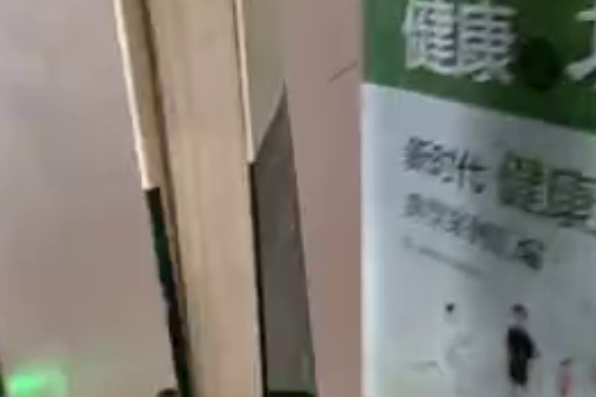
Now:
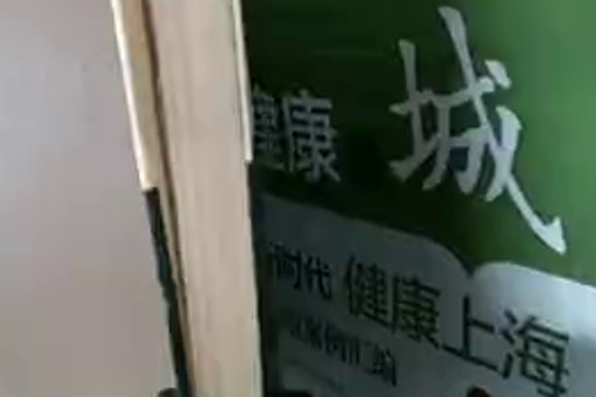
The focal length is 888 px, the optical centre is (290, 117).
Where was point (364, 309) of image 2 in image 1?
[516, 199]
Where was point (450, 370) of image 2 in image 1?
out of view
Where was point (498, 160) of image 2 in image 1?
out of view
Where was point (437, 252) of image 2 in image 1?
out of view
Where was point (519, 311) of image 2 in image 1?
out of view
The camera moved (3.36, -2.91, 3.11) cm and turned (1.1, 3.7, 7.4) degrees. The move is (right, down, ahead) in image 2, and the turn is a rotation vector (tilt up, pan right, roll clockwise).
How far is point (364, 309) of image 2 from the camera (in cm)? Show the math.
Same point in image 1: (516, 199)
Lens distortion: small
Corrected for the turn = (516, 199) rotated by (-1.1, -3.7, -7.4) degrees = (466, 189)
Shift in y = 189 − 309 = -120 px
Pixels from centre = 189 − 117 = 72 px
Depth = (focal length × move down − pixels from centre × move ahead) / shift = (888 × (-2.91) − 72 × 3.11) / (-120) = (-2584.08 − 223.92) / (-120) = -2808 / (-120) = 23.4 cm
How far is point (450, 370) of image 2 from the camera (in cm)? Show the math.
Same point in image 1: out of view, so can't triangulate
Depth by eye ≈ 21.1 cm
